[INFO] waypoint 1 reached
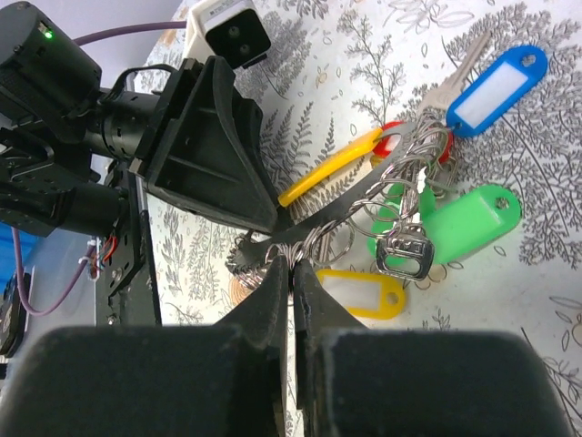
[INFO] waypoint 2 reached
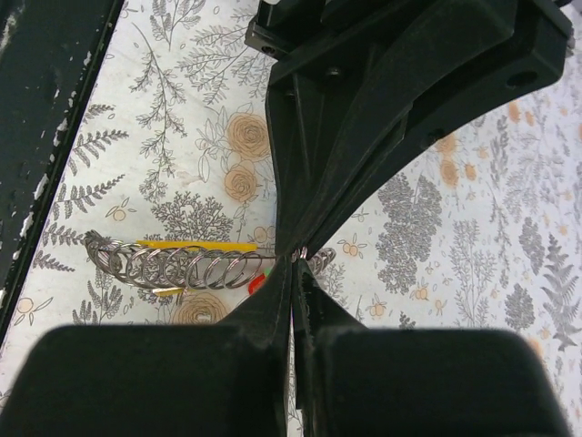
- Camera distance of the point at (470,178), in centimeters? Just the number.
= 41.4
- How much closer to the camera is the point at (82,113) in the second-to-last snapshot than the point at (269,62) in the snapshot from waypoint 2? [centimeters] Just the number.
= 6.1
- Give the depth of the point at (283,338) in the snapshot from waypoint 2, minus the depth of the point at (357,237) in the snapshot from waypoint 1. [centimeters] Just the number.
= -12.8
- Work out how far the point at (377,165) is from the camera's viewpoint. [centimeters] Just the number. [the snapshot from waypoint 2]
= 13.5
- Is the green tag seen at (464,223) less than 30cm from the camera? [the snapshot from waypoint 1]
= Yes
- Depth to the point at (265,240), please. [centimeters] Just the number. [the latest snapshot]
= 28.1
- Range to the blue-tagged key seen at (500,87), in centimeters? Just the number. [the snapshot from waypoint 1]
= 16.4
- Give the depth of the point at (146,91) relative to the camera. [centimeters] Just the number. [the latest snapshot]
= 25.1
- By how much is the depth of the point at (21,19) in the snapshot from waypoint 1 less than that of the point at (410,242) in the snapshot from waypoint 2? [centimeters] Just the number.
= 15.0
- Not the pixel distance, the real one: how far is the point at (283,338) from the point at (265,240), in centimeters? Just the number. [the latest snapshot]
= 21.0
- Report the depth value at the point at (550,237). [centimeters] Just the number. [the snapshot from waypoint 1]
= 13.9
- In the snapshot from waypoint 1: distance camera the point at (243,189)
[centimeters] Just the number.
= 21.4
